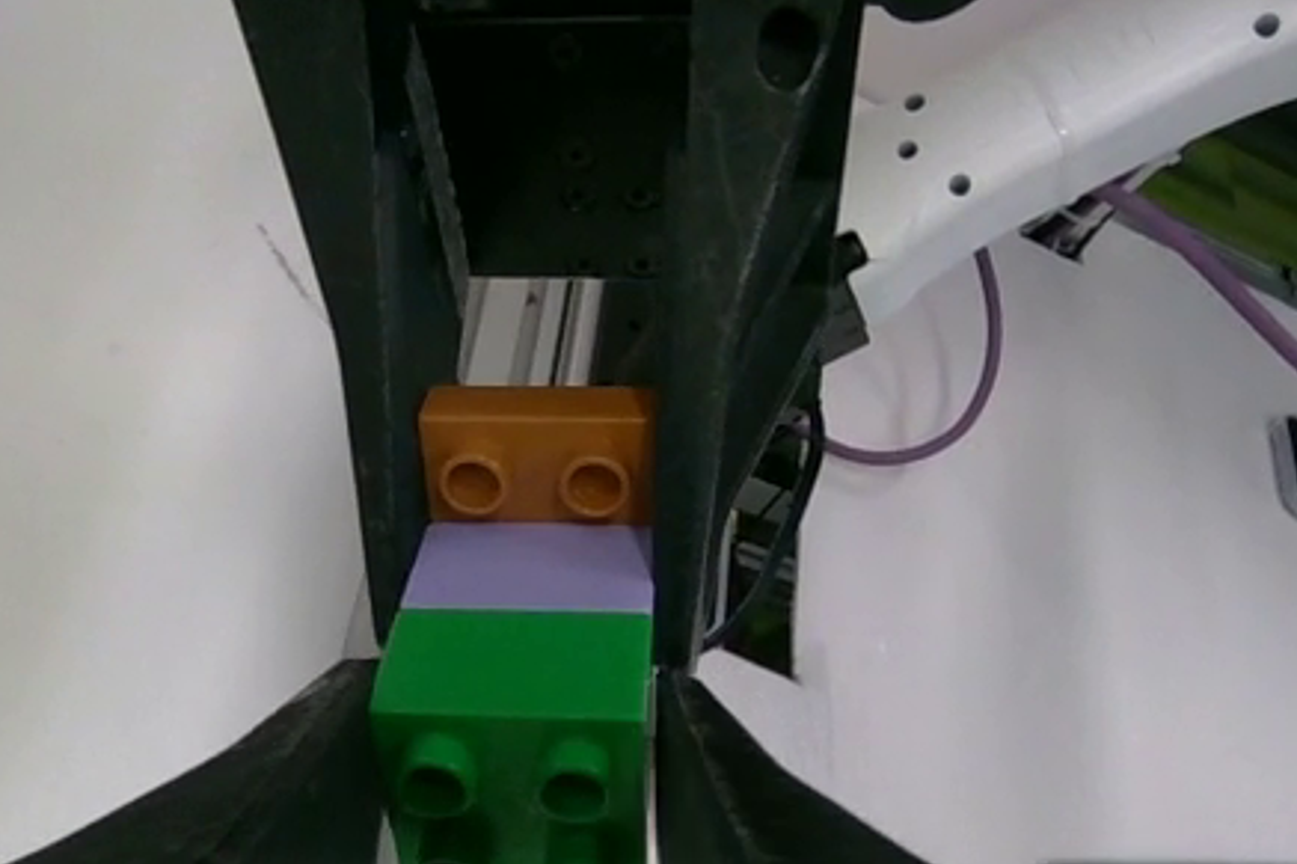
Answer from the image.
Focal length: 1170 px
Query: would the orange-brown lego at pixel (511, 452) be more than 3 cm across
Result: No.
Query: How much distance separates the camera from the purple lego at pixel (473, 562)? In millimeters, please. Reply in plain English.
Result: The purple lego at pixel (473, 562) has a depth from the camera of 154 mm.
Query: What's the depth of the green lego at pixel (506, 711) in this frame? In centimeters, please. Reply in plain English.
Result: The distance between the lens and the green lego at pixel (506, 711) is 13.2 cm.
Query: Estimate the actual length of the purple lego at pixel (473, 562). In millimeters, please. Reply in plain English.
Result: Taking its longest dimension, the purple lego at pixel (473, 562) measures about 31 mm.
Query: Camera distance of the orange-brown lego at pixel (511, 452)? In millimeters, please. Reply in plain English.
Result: The camera is separated from the orange-brown lego at pixel (511, 452) by 157 mm.
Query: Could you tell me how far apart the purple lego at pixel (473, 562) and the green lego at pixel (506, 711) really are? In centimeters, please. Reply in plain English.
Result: The straight-line distance between the purple lego at pixel (473, 562) and the green lego at pixel (506, 711) is 2.9 cm.
